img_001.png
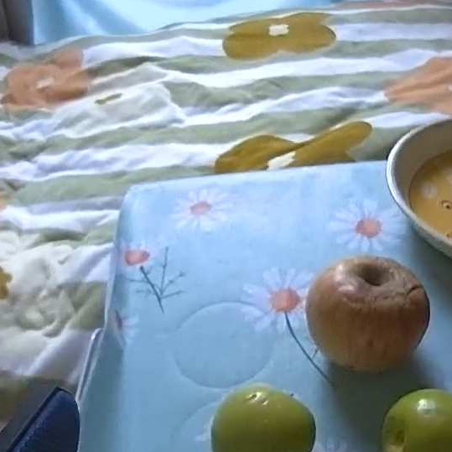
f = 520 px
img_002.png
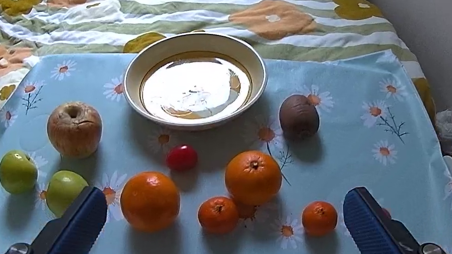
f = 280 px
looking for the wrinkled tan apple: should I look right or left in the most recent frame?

left

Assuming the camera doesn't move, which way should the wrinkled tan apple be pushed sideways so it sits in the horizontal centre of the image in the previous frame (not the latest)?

left

